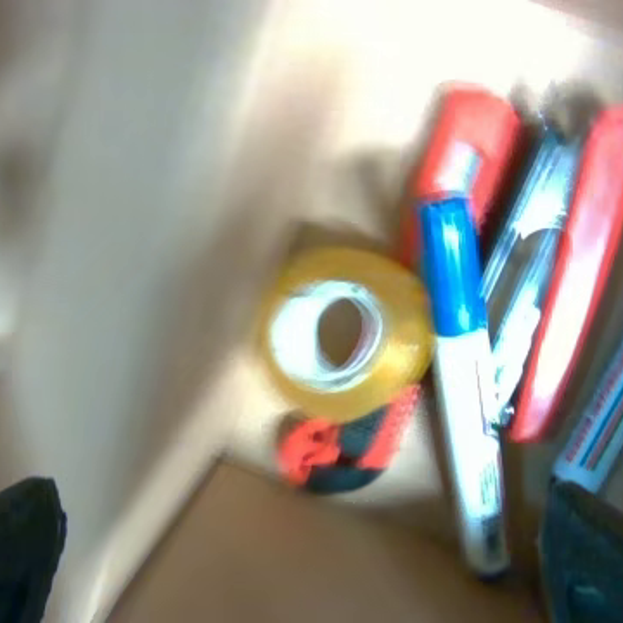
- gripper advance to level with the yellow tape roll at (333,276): 9.4 cm
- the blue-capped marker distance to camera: 17.8 cm
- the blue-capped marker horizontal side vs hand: Right
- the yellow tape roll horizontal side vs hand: Right
